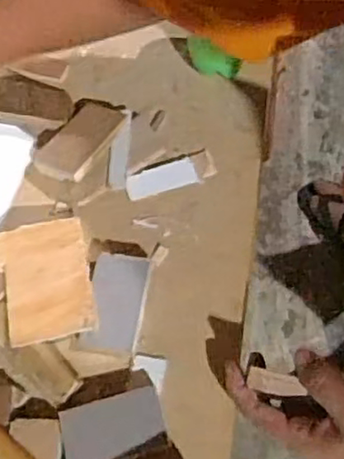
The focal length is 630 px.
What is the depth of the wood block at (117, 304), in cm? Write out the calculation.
Edges: (125, 255), (104, 353)
Actual size ≈ 8.1 cm
Size in pixels = √((125 - 104)² + (353 - 255)²) = 100 px
Distance from the camera = focal length · actual size / size in pixels = 630 · 8.1 / 100 = 51.0 cm
